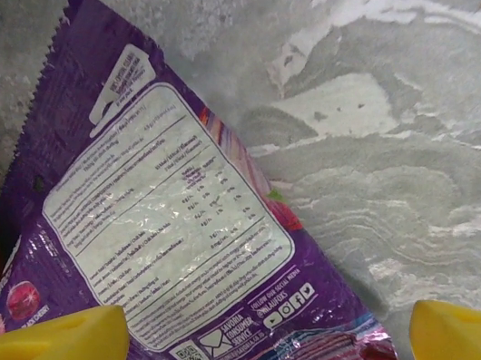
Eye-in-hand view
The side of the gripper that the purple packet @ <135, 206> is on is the left.
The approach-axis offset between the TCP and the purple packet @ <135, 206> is 0.020 m.
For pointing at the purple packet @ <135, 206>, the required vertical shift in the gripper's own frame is up.
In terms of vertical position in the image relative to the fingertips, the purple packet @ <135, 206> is further up.
